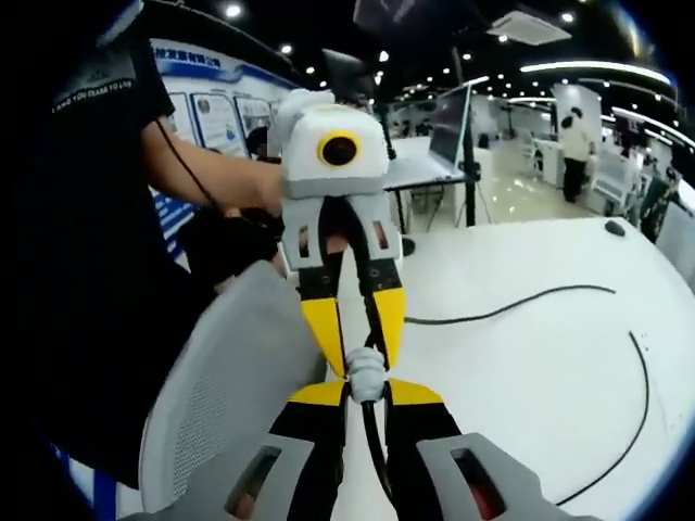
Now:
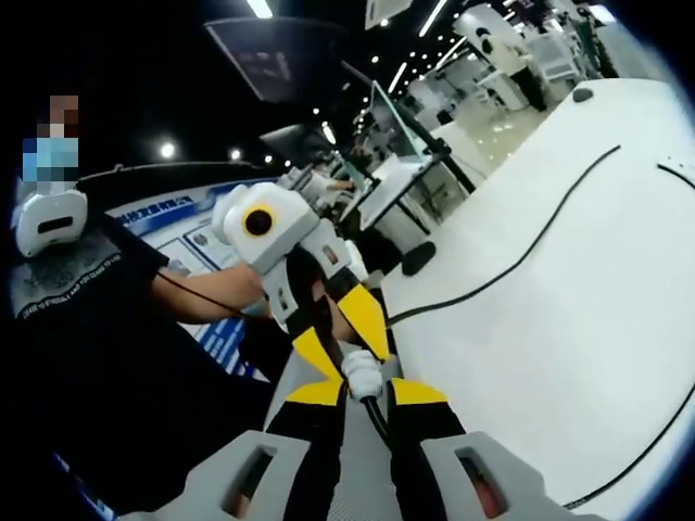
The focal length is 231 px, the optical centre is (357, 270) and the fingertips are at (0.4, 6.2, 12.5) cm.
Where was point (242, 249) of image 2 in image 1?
[297, 162]
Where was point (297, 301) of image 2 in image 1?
[321, 256]
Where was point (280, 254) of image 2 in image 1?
[324, 193]
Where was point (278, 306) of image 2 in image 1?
[295, 247]
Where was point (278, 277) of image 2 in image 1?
[308, 213]
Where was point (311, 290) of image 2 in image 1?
[326, 240]
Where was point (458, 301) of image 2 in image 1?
[424, 323]
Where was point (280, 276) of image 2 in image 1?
[311, 214]
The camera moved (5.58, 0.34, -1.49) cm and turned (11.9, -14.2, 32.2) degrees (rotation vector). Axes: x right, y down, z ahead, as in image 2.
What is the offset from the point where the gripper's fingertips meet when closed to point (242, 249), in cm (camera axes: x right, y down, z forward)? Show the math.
In image 1: (297, 162)
Lens distortion: small
Corrected for the turn = (297, 162) rotated by (-11.9, 14.2, -32.2) degrees = (324, 246)
Disparity in x = 324 - 242 = 82 px
Pixels from centre = 324 - 357 = -33 px
Depth = (focal length * move right - pixels from centre * move ahead) / disparity = (231 * 5.58 - (-33) * (-1.49)) / 82 = (1288.98 - 49.17) / 82 = 1239.81 / 82 = 15.1 cm
Right of the camera ~ -8.3 cm
Down from the camera ~ -1.5 cm
Offset = (right, down, depth) - fingertips = (-8.3, -1.5, 15.1) - (0.4, 6.2, 12.5) = (-8.7, -7.7, 2.6) cm
Would the fingertips close on that exact spot? no
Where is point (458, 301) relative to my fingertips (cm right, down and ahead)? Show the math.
In image 1: (424, 323)
Lens distortion: too large to triangulate
Depth ~ 33.8 cm
Right of the camera ~ 16.0 cm
Down from the camera ~ 4.9 cm
Offset = (right, down, depth) - fingertips = (16.0, 4.9, 33.8) - (0.4, 6.2, 12.5) = (15.6, -1.3, 21.3) cm
Would the fingertips close on that exact spot? no
